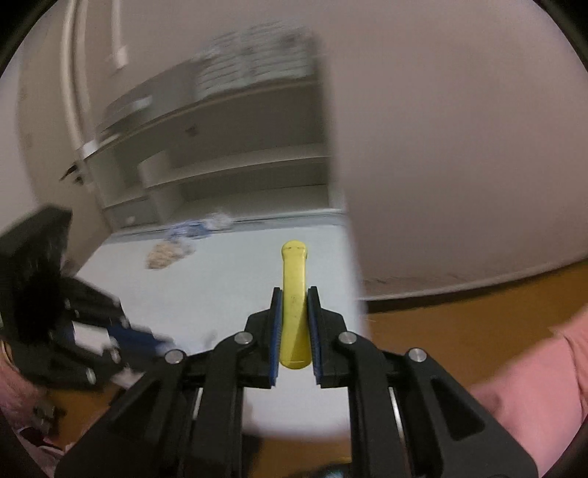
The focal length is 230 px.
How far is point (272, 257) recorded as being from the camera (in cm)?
38.1

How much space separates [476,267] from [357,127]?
2.738ft

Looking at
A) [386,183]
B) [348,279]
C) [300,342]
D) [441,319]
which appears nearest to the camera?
[300,342]

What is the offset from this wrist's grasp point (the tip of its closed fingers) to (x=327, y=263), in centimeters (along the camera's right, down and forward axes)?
(5.4, -0.2, 21.8)

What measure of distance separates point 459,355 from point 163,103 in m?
1.395

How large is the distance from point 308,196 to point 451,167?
0.502 metres

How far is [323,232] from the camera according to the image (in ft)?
1.377

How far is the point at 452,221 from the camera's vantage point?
0.692 meters

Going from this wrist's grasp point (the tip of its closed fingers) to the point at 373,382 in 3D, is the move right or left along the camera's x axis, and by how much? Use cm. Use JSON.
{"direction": "right", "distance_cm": 2.3}

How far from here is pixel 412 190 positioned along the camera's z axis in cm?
65.6

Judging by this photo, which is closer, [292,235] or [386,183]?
[292,235]

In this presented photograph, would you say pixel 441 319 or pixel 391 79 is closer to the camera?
pixel 391 79

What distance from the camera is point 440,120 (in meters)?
0.508

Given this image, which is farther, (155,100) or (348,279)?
(155,100)

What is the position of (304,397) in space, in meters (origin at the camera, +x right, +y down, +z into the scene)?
(0.012, 0.156, 0.188)

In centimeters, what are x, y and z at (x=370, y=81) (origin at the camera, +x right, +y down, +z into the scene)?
(21.7, -44.1, 48.4)

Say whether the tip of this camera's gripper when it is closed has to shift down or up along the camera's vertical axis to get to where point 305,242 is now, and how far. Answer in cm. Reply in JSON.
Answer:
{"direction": "up", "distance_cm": 3.5}

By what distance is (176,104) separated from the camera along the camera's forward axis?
497mm

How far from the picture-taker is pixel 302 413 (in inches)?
6.86

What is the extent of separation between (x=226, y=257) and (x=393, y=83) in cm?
62.7

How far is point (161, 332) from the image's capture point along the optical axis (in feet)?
0.880

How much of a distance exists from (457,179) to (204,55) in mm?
866

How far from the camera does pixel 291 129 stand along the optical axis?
567 mm

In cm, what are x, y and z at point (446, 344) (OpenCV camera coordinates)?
(65.1, 43.5, 72.0)

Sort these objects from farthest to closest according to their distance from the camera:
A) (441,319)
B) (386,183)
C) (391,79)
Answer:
(441,319) > (386,183) > (391,79)

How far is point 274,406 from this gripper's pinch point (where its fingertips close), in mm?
143

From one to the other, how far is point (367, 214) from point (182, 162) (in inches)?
25.13
